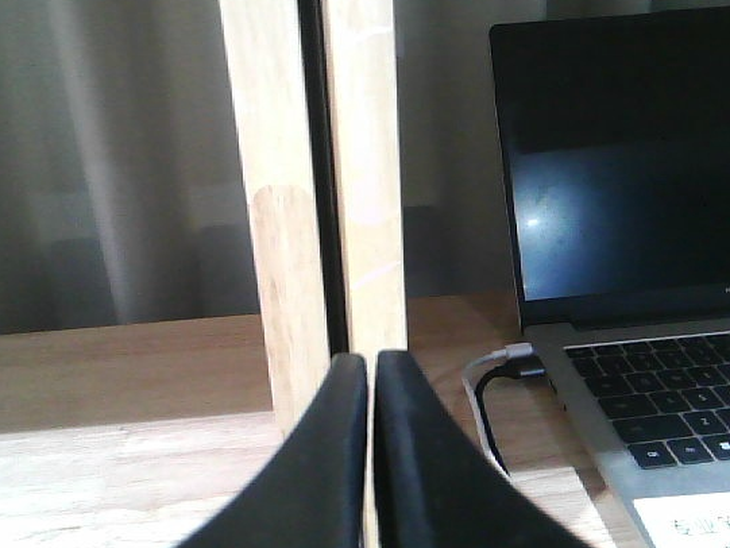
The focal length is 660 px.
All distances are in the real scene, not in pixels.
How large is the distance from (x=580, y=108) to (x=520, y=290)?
0.425 ft

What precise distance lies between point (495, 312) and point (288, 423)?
321 millimetres

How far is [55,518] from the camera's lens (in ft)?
1.123

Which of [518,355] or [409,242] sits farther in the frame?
[409,242]

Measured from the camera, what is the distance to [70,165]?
21.55 inches

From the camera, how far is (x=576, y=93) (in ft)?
1.444

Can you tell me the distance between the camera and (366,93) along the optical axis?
0.547ft

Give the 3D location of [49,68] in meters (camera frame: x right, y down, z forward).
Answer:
(-0.248, -0.162, 0.515)

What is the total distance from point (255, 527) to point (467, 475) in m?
0.026

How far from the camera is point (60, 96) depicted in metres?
0.524

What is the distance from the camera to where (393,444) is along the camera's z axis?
93 millimetres

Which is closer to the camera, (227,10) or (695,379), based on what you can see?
(227,10)

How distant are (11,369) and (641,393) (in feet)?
1.357

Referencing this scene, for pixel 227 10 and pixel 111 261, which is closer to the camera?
pixel 227 10

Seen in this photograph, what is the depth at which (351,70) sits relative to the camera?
6.44 inches

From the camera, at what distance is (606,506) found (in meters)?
0.322

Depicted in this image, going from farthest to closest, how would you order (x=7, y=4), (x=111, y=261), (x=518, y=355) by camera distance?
1. (x=111, y=261)
2. (x=7, y=4)
3. (x=518, y=355)

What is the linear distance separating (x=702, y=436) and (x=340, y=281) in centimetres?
24.5

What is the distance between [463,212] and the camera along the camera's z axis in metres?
0.561

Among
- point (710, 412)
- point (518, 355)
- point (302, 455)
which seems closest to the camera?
point (302, 455)

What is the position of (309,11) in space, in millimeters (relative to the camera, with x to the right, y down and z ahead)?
(-14, -65, 161)

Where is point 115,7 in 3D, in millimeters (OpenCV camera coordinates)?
(-191, -204, 497)

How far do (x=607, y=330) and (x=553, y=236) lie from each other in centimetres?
7.0
